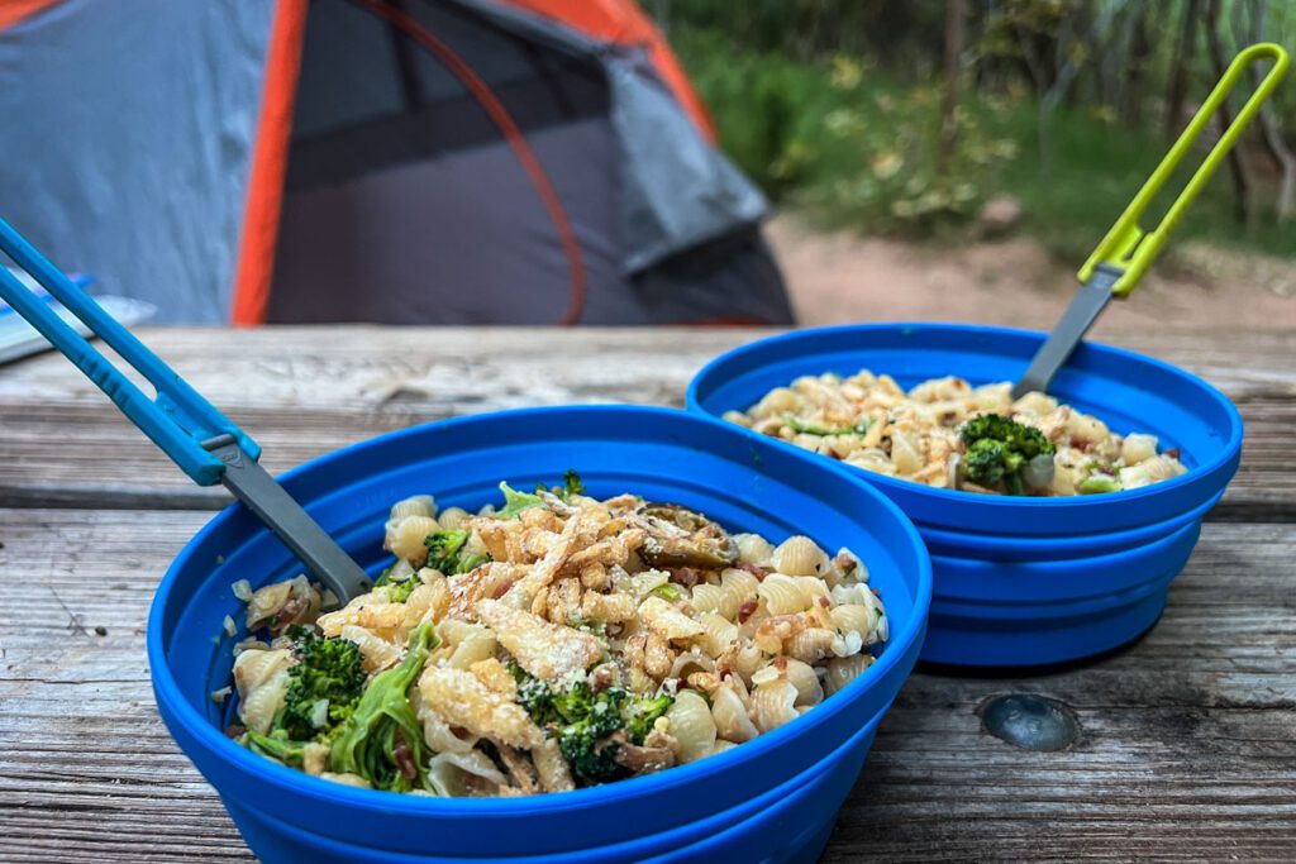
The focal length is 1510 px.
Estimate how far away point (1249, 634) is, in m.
0.508
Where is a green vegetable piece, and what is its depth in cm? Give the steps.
Position in the image: (387, 725)
Opposite edges: (371, 783), (420, 625)
Size in the image = sqrt((420 - 371)^2 + (783 - 625)^2) = 165 px
Real size ≈ 4.2 cm
Depth = focal length * real size / size in the image = 1510 * 4.2 / 165 = 38.4 cm
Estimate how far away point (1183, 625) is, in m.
0.514
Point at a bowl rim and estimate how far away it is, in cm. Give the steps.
Position in the image: (567, 800)
Opposite edges: (158, 696), (929, 598)
Size in the image = sqrt((929 - 158)^2 + (696 - 598)^2) = 777 px
Real size ≈ 17.6 cm
Depth = focal length * real size / size in the image = 1510 * 17.6 / 777 = 34.2 cm
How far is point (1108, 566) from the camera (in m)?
0.455
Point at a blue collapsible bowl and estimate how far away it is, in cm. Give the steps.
Position in the image: (1011, 538)
Opposite edges: (732, 352), (1186, 561)
Size in the image = sqrt((1186 - 732)^2 + (561 - 352)^2) = 500 px
Real size ≈ 15.8 cm
Depth = focal length * real size / size in the image = 1510 * 15.8 / 500 = 47.7 cm
